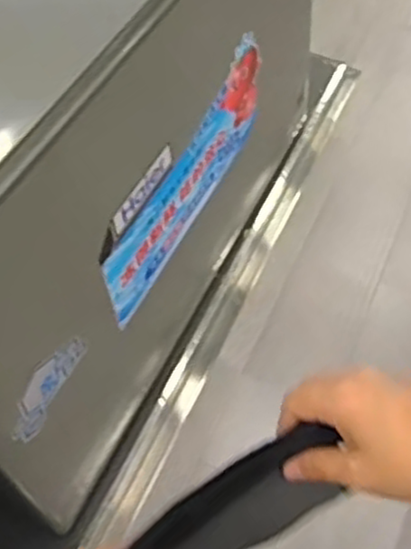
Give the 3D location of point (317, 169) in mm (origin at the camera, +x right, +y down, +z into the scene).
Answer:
(308, -286, 1920)

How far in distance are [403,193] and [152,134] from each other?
682 mm

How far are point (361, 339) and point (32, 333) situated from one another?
2.548 ft

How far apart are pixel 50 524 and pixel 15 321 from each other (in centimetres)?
52.3

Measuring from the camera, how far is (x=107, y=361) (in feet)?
6.20

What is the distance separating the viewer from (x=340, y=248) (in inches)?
71.00

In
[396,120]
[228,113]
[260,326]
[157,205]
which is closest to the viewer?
[157,205]

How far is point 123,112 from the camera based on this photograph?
182.4 cm

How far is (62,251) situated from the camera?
1812mm

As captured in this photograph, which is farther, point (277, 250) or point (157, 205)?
point (277, 250)

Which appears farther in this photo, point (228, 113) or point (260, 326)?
point (260, 326)

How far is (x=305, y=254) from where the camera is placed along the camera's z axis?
1807 millimetres

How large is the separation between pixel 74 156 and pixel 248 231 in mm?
480

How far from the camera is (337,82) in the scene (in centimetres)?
206.9

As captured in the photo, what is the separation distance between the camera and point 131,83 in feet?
5.94

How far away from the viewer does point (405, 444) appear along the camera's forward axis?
1.388 feet

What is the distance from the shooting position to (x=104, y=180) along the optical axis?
184.4 cm

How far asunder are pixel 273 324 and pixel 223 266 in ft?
0.59

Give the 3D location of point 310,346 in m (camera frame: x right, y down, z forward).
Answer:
(0.250, 0.164, 1.730)

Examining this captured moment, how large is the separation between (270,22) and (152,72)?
34.0 cm

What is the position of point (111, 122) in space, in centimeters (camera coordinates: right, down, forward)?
(-24.5, -39.3, 182.2)

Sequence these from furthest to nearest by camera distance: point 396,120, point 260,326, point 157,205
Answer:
1. point 396,120
2. point 260,326
3. point 157,205

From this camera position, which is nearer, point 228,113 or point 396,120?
point 228,113
